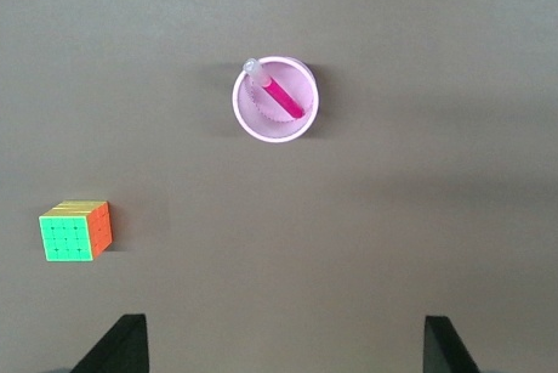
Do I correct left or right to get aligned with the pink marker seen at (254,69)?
left

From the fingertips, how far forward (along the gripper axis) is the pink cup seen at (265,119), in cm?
41.8 cm

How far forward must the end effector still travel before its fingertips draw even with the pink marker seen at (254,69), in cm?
32.8 cm

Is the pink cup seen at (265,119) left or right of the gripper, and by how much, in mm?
51 mm left

